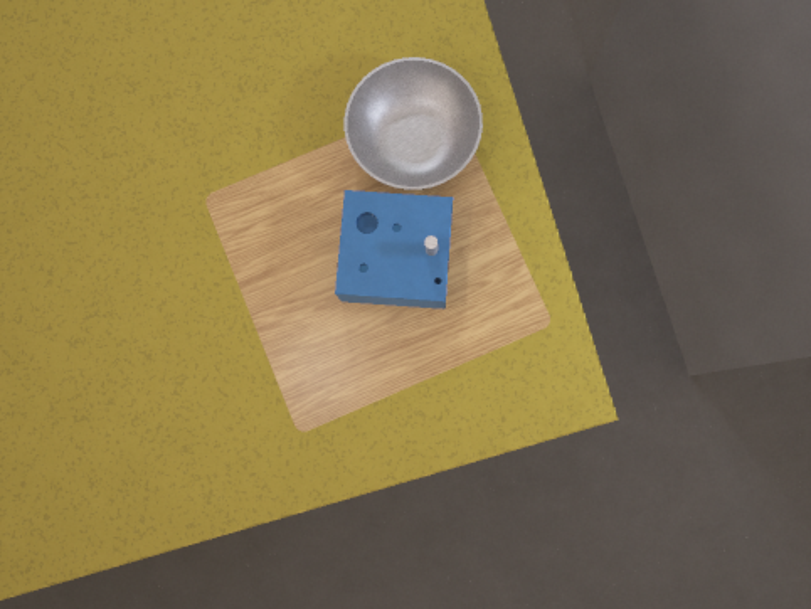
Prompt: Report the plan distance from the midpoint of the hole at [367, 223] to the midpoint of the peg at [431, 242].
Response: ~69mm

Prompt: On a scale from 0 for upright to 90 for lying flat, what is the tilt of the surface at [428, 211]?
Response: ~90 deg

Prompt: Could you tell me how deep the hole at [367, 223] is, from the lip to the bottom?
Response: ~10mm

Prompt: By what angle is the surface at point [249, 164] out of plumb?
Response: ~90 deg

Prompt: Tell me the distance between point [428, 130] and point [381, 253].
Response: ~157mm

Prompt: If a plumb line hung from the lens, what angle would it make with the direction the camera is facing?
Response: ~9 deg

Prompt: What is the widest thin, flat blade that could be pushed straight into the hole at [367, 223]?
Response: ~22mm

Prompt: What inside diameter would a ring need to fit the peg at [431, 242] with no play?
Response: ~12mm

